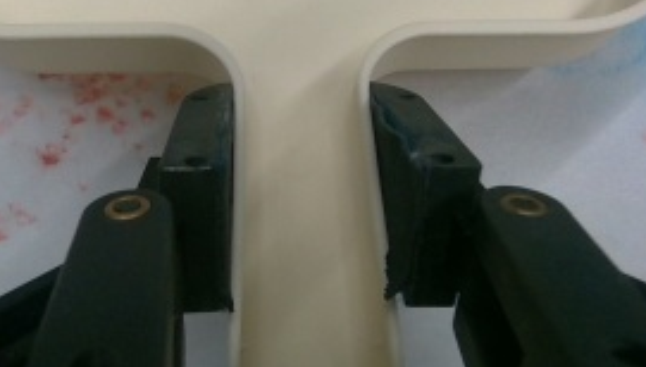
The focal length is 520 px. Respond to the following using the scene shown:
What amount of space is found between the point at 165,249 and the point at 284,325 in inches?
1.55

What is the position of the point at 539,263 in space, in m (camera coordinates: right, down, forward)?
(0.026, 0.009, 0.065)

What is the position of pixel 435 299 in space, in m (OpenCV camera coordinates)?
(0.017, 0.018, 0.083)

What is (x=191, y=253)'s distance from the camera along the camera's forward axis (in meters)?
0.08

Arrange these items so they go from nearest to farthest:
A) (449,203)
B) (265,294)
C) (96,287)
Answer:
(96,287)
(449,203)
(265,294)

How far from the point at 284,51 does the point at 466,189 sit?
52 millimetres

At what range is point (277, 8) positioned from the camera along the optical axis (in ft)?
0.37

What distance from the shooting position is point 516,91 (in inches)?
5.42

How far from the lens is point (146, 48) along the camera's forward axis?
0.308ft

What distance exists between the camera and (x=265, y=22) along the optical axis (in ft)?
0.37

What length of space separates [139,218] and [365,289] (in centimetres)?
4.6

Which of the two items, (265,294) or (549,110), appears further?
(549,110)

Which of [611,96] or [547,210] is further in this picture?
[611,96]

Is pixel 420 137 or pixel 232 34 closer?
pixel 420 137

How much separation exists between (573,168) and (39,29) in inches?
4.91

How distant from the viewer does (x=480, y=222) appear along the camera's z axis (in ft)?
0.24

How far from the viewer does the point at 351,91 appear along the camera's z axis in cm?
10.8

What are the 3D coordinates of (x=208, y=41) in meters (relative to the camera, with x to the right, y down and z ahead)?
(-0.021, -0.026, 0.093)

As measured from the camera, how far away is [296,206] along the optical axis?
0.10 metres

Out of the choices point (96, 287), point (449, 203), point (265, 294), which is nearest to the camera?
point (96, 287)

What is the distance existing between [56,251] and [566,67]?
0.14 metres

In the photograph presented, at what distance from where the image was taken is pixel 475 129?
13.4 centimetres

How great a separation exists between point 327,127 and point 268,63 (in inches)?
0.75
